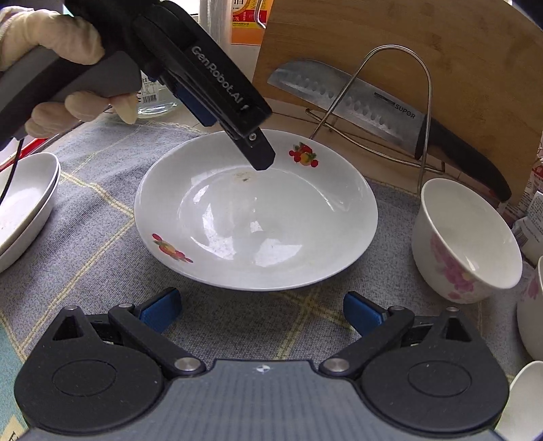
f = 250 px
<question>Which sits closer to the camera, the flower-printed bowl at x=465, y=241 or the cleaver at x=356, y=105, in this frame? Tell me briefly.</question>
<answer>I'd say the flower-printed bowl.</answer>
<question>Which is closer: the fruit-printed plate at x=255, y=210, the spot at x=369, y=296? Tell me briefly.</question>
<answer>The spot at x=369, y=296 is closer.</answer>
<question>Say the depth of the spot at x=330, y=159. Use metres. Tell me briefly.</question>
<answer>0.223 meters or so.</answer>
<question>What's the distance to the wooden cutting board at x=441, y=54 from the camera position? Use metres. Tell me briefly.</question>
<answer>It's 0.159 meters away.</answer>
<question>How distant is the grey checked cloth at x=92, y=244 from the fruit-printed plate at x=255, y=210? Use metres. Tell me briefly.</question>
<answer>Roughly 0.140 meters.</answer>
